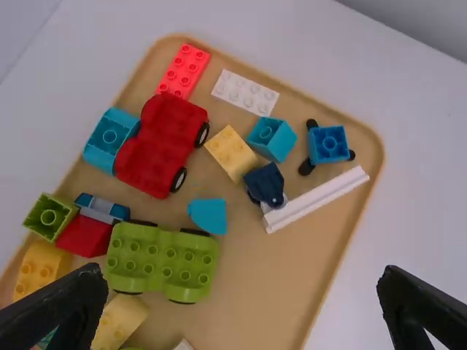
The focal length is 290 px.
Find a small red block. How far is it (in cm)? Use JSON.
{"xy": [182, 71], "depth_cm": 29.7}
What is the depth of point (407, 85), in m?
0.311
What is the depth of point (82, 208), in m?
0.259
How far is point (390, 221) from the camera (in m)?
0.283
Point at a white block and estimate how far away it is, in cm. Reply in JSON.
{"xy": [245, 92], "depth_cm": 29.4}
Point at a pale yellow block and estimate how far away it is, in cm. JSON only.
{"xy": [120, 321], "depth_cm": 24.0}
